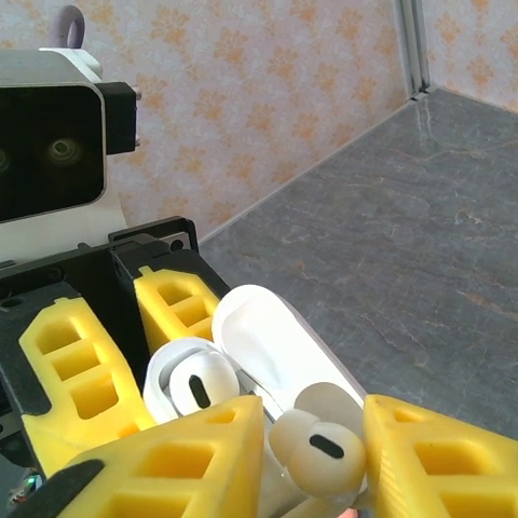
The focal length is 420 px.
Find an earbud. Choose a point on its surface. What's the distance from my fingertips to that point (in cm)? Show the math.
Where the fingertips would meet: at (314, 414), depth ≈ 9.3 cm
Earbud: at (322, 453), depth ≈ 8.3 cm
Forward = object depth - fingertip depth = 8.3 - 9.3 = -1.0 cm
Right of the fingertips ≈ 0.1 cm
Down from the fingertips ≈ 0.4 cm
Distance = √(forward² + right² + down²) = √((-1.0)² + 0.1² + 0.4²) = 1.1 cm
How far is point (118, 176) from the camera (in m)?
0.660
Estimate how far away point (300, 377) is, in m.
0.100
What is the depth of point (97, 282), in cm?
15.0
